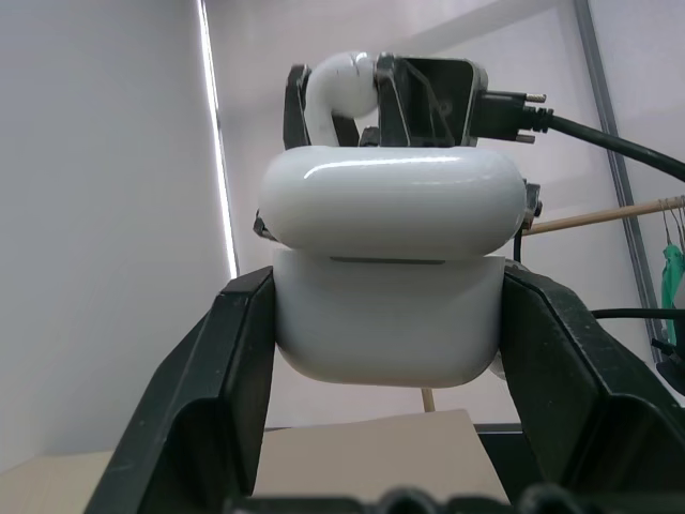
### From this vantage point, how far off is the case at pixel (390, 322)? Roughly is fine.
approx. 9 cm

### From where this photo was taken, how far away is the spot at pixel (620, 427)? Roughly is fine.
approx. 6 cm

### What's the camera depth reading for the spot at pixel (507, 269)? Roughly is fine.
approx. 9 cm

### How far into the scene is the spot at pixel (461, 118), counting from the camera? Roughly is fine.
approx. 18 cm

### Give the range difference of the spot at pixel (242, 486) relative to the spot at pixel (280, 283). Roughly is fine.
approx. -2 cm

